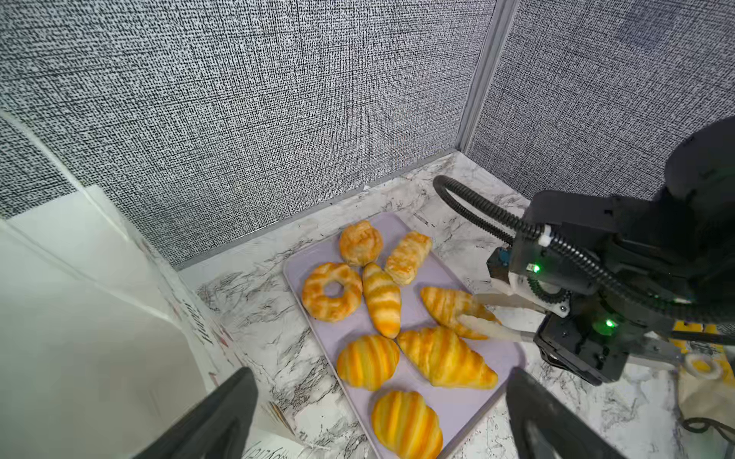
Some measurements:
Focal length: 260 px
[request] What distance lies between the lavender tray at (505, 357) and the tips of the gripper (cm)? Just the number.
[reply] 40.6
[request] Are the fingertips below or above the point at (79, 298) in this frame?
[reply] below
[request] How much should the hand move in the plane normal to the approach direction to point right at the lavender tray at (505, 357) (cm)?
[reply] right: 21.0 and down: 26.5
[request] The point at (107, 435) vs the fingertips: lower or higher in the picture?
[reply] lower
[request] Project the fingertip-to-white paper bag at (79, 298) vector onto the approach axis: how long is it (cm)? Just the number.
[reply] 11.1
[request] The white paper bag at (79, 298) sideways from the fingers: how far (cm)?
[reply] left: 24.9
